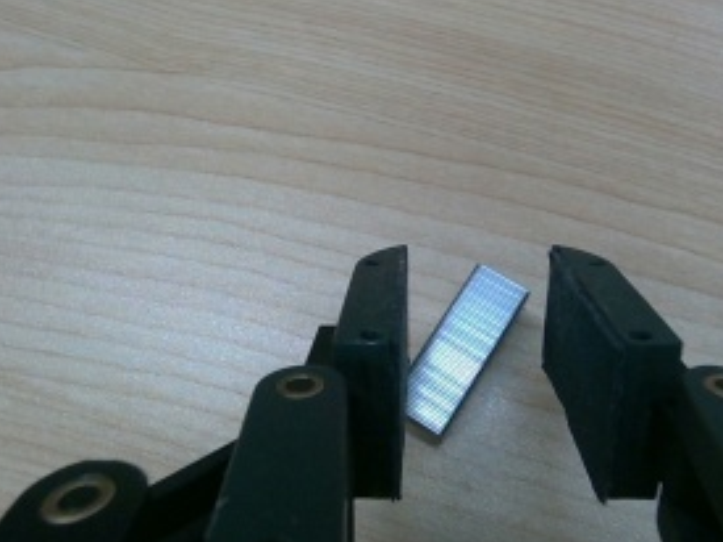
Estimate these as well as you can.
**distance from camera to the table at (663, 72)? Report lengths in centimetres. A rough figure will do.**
The camera sees the table at (663, 72) at a depth of 14 cm.

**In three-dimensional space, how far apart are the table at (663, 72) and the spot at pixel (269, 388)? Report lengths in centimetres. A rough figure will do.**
As the crow flies, the table at (663, 72) to the spot at pixel (269, 388) is 14 cm.

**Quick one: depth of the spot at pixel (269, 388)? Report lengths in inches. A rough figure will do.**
From the viewpoint of this photo, the spot at pixel (269, 388) is 3 in away.

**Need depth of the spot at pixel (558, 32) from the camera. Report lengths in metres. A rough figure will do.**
The z-distance from the camera to the spot at pixel (558, 32) is 0.15 m.

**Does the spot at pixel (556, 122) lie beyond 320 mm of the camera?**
no

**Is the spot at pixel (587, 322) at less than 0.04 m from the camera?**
no

